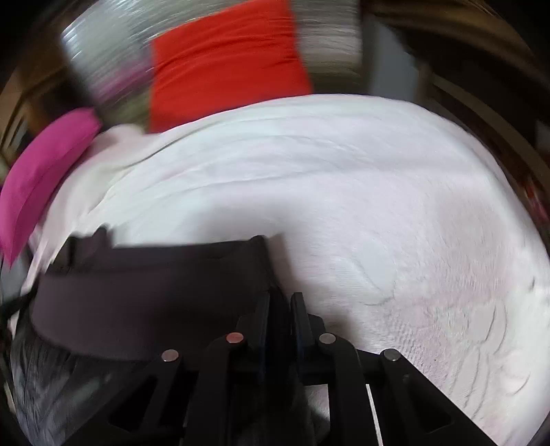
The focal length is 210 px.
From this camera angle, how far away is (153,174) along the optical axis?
0.835 ft

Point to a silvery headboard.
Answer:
(102,51)

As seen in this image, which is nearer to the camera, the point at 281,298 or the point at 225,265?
the point at 281,298

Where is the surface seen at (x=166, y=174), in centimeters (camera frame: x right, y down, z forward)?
(-15.0, -8.9, 24.5)

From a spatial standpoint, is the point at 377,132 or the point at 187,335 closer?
the point at 187,335

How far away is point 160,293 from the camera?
13.8 centimetres

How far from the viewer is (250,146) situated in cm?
23.8

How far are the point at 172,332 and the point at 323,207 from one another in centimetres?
14.7

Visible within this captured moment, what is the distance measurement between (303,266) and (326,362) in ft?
0.261

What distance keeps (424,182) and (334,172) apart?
0.307ft

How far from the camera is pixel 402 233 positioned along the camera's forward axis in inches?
5.61

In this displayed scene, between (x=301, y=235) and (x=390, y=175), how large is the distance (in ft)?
0.365

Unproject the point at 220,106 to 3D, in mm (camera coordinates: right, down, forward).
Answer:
(-119, -282, 366)

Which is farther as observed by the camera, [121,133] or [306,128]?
[121,133]

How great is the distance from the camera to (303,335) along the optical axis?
0.265ft

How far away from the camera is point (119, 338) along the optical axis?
0.115m

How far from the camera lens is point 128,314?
5.02 inches

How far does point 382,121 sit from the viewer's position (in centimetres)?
23.9
